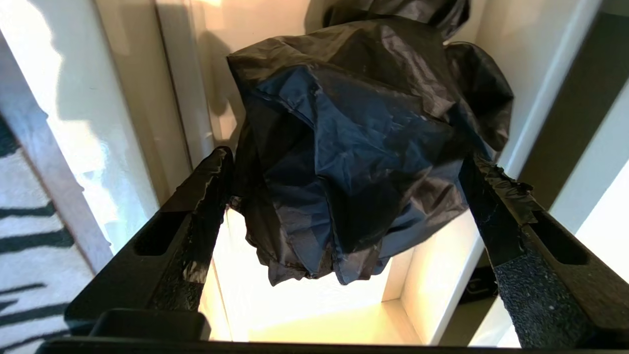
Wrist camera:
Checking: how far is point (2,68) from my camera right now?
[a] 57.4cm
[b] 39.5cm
b

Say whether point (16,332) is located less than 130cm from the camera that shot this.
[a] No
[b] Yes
b

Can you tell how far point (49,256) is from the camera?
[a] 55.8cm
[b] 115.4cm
a

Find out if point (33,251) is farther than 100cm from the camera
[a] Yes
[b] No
b

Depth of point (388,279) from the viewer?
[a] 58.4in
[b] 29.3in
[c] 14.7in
c

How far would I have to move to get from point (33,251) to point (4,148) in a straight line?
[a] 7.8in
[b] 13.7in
a

